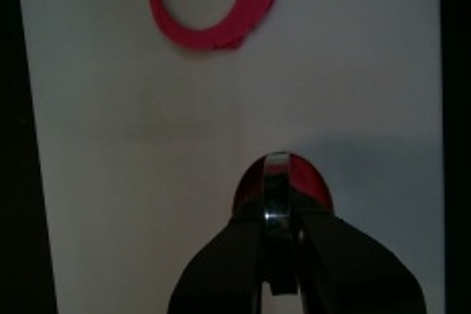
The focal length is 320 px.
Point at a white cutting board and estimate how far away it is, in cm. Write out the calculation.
Location: (145, 142)
Endpoints: (38, 133), (440, 124)
Apparent span = sqrt((440 - 38)^2 + (133 - 124)^2) = 402 px
Physical span ≈ 26.9 cm
Depth = focal length * physical span / apparent span = 320 * 26.9 / 402 = 21.4 cm
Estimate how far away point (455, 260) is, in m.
0.203
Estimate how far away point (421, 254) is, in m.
0.204
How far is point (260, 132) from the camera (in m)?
0.207
